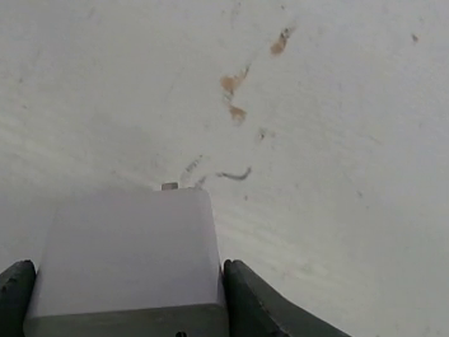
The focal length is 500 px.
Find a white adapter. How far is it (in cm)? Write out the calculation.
Location: (127, 305)
Opposite edges: (33, 292), (220, 278)
Size in pixels = √((220 - 33)² + (292 - 278)²) = 188 px
Real size ≈ 5.0 cm
Depth = focal length × real size / size in pixels = 500 × 5.0 / 188 = 13.3 cm
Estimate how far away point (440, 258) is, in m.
0.236
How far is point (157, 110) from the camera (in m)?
0.221
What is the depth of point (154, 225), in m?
0.156
